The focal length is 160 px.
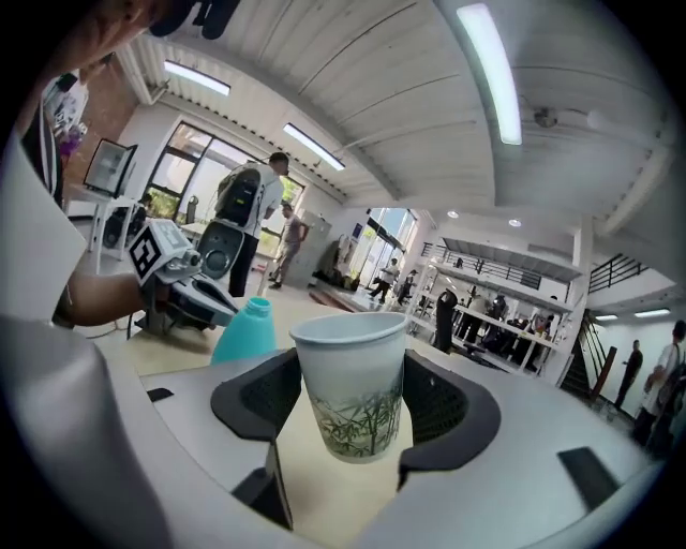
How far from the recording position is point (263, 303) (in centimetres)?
14.7

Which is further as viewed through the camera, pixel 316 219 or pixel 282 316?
pixel 316 219

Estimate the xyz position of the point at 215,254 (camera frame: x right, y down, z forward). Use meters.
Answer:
(-0.924, -0.121, 0.937)

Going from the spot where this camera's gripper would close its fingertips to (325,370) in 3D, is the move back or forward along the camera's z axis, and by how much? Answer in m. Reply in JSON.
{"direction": "back", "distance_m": 0.033}

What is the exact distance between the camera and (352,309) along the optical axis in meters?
3.313

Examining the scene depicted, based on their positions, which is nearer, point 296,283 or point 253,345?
point 253,345

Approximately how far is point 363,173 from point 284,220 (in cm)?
235.3

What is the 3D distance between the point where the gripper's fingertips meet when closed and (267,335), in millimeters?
77

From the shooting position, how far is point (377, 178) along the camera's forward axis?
9.128ft

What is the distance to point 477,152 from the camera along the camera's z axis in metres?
1.412

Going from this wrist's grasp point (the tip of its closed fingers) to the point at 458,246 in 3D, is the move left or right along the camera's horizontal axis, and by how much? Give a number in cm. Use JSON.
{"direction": "right", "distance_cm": 158.7}

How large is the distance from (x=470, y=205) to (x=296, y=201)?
156.63 inches

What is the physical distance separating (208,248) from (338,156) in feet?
9.502

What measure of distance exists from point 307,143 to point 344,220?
9.521 ft

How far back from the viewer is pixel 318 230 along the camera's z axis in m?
4.133

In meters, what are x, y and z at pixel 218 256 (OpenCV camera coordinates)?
(-0.911, -0.106, 0.945)

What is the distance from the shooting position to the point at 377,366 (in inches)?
2.86

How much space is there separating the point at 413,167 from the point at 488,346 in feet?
9.876

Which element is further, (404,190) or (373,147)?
(404,190)

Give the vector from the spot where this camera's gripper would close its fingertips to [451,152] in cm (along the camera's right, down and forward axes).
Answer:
(136.7, -163.5, 153.7)

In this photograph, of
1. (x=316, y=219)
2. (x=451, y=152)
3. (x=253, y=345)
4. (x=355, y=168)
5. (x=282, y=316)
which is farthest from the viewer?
(x=316, y=219)

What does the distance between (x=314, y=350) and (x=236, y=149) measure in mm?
4727

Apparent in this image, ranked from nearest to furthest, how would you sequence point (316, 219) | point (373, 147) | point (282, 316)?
point (282, 316), point (373, 147), point (316, 219)

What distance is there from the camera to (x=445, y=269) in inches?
79.85

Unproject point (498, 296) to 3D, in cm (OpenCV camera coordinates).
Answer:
(226.5, 37.1, 191.9)

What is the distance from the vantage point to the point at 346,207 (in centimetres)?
464.5

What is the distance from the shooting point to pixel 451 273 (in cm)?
209.8
